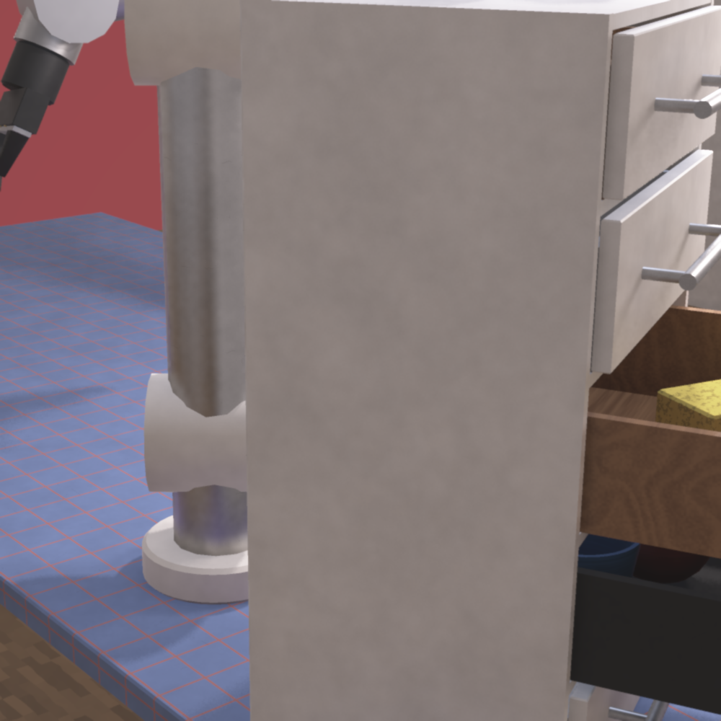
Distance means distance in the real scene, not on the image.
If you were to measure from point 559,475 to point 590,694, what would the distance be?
161mm

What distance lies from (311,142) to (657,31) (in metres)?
0.21

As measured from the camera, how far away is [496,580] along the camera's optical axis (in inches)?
34.92

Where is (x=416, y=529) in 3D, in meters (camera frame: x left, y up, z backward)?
(-0.036, -0.109, -0.901)

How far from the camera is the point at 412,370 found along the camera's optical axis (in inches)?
34.26

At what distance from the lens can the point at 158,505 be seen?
1.44 metres

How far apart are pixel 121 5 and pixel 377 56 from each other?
2.981 ft

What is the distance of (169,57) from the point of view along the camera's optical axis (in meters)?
1.09

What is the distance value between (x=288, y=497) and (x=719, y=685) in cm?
30.0

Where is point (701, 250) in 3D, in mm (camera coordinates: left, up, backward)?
(-259, 83, -1059)

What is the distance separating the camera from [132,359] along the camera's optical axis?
189.8 centimetres

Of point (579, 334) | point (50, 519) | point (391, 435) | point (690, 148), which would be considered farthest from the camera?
point (50, 519)

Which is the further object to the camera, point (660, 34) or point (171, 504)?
point (171, 504)

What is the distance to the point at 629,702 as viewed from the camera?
3.402 feet

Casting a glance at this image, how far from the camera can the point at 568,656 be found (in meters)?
0.88

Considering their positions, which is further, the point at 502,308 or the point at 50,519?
the point at 50,519

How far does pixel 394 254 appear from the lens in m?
0.85

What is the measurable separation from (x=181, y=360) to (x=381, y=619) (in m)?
0.36

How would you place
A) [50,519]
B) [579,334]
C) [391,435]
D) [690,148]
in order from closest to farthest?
1. [579,334]
2. [391,435]
3. [690,148]
4. [50,519]

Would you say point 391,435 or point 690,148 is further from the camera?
point 690,148

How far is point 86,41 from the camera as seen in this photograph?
162.7cm

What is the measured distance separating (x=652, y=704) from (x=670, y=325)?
0.29m

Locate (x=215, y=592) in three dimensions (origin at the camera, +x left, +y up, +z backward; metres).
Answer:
(0.127, -0.203, -1.226)
